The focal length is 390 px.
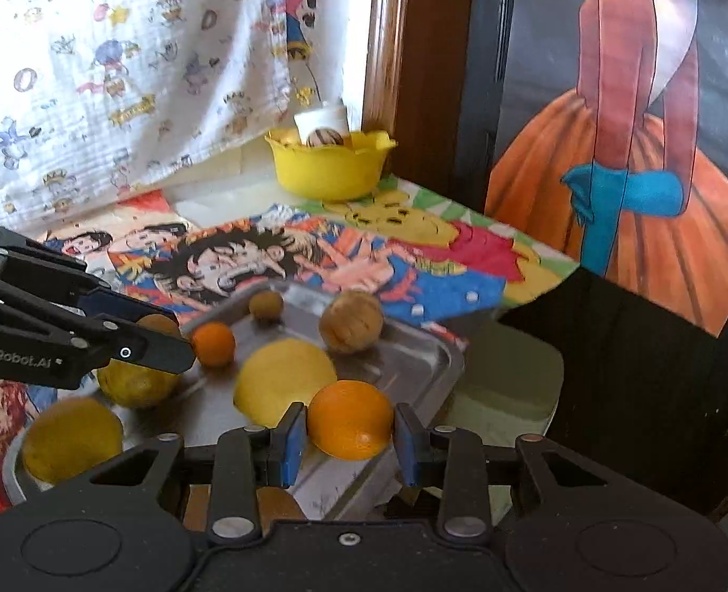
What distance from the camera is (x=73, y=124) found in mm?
381

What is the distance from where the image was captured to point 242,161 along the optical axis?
0.645 m

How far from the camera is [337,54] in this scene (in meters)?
0.667

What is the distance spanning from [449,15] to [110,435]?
859 millimetres

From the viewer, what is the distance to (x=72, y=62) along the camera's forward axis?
1.110 ft

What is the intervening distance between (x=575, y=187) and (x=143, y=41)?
2.559ft

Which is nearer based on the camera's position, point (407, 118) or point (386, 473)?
point (386, 473)

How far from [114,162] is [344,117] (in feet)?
1.136

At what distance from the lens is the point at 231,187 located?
2.120ft

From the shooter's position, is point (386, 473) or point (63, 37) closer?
point (386, 473)

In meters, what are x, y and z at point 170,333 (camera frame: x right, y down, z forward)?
(-0.096, 0.018, 0.179)

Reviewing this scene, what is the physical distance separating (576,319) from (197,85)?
0.841 m

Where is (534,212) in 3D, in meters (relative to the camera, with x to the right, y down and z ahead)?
(0.358, -0.178, 0.768)

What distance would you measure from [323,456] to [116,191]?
49.7cm

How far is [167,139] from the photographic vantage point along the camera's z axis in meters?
0.511

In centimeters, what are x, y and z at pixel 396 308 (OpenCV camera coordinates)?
(3.0, 1.1, 36.0)

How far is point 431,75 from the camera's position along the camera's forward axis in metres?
0.690

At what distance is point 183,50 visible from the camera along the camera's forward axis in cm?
44.7

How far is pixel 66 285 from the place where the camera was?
176 millimetres

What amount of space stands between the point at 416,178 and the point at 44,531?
82.2 cm

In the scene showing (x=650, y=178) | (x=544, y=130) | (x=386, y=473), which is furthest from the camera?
(x=544, y=130)

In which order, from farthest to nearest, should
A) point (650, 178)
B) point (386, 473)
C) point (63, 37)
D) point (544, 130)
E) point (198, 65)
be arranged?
point (544, 130)
point (650, 178)
point (198, 65)
point (63, 37)
point (386, 473)
